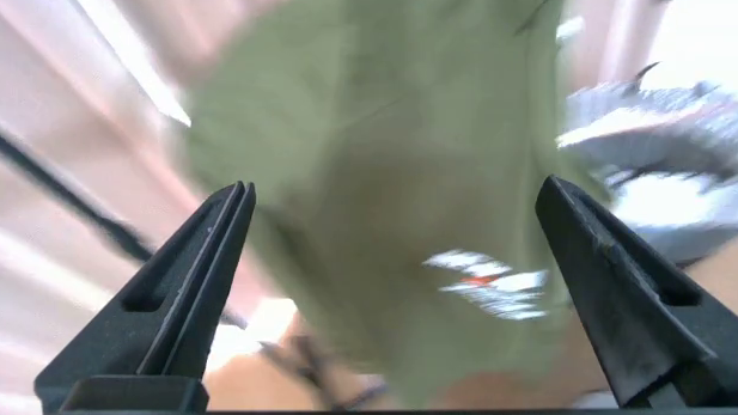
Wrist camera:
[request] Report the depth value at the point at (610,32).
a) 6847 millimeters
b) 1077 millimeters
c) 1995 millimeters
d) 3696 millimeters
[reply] b
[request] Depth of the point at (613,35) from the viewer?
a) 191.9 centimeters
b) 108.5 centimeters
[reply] b
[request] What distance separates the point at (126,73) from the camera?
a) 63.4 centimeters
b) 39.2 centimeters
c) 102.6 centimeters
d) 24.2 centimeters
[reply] a
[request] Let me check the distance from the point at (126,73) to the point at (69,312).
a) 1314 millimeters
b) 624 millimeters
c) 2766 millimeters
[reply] b
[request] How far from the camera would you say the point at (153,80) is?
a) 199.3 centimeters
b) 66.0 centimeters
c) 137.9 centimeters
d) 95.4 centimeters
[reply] b
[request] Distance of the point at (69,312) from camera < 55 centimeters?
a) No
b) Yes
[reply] a
